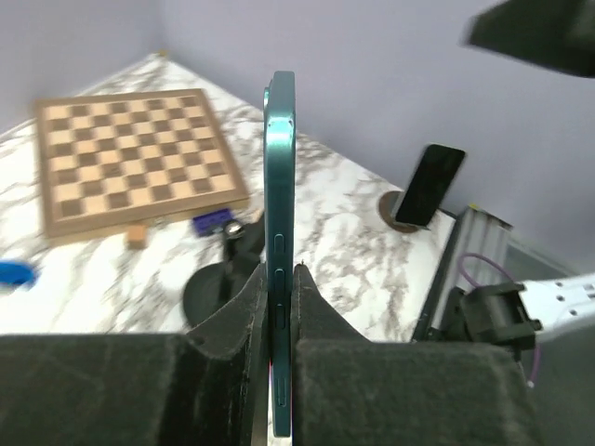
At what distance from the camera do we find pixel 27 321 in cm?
43.2

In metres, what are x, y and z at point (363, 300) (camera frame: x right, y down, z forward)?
(0.097, 0.111, 0.551)

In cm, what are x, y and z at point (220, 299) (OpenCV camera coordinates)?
(-10.4, 9.5, 47.8)

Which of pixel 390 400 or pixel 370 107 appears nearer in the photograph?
pixel 390 400

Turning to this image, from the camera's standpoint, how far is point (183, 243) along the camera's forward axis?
0.54 m

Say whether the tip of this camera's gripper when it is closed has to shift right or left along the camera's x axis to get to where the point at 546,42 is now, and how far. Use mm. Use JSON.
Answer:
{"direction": "right", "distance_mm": 142}

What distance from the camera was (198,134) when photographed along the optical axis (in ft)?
2.10

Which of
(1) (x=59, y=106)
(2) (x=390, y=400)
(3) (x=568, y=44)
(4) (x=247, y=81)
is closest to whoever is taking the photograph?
(2) (x=390, y=400)

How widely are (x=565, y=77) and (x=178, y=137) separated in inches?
23.54

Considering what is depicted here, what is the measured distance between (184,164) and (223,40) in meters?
0.31

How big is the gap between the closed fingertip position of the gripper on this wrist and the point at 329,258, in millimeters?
436

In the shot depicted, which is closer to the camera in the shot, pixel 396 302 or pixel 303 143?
pixel 396 302

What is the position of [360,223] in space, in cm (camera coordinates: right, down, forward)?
(10.5, -0.7, 63.6)

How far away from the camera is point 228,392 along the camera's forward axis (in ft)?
0.17

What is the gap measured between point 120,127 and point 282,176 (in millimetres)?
616

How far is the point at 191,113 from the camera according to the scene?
665 mm

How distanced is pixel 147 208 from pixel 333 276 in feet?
0.97

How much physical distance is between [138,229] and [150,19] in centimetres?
49.5

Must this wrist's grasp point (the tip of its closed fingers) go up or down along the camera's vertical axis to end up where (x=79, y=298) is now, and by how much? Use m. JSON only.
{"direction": "down", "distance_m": 0.072}

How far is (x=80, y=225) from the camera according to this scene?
0.49m

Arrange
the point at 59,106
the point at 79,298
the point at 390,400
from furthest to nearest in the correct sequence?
the point at 59,106, the point at 79,298, the point at 390,400

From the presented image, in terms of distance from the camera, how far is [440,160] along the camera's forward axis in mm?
546

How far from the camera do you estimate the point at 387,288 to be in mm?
572

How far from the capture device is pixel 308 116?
0.76 metres

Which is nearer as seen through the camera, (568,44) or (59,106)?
(568,44)

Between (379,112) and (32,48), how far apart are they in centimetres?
58.3

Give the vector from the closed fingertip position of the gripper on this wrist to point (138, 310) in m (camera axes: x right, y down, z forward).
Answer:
(-0.202, 0.089, 0.319)
